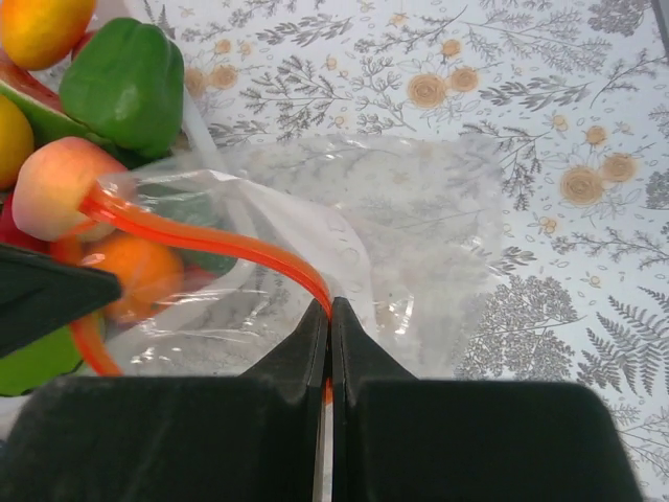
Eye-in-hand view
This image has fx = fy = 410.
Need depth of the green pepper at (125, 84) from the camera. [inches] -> 10.7 in
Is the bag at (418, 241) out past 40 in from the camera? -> No
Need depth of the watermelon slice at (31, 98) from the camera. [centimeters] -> 32.8 cm
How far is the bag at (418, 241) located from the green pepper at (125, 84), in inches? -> 10.9 in
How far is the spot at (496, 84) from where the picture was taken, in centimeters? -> 42.4 cm
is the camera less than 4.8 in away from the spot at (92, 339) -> No
